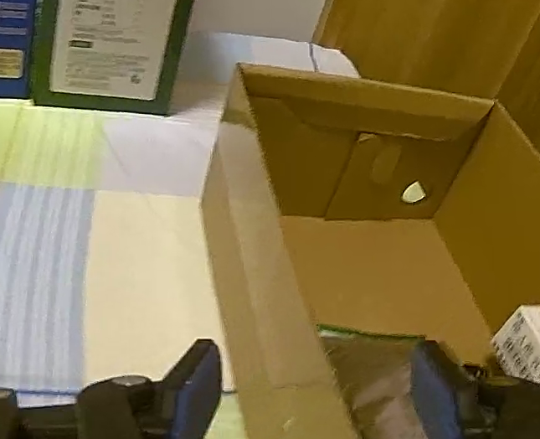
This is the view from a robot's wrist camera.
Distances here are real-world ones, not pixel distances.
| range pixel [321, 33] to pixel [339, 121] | 33cm |
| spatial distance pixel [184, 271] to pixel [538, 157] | 26cm |
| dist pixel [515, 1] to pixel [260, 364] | 65cm |
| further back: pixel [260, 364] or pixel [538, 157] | Pixel [538, 157] |
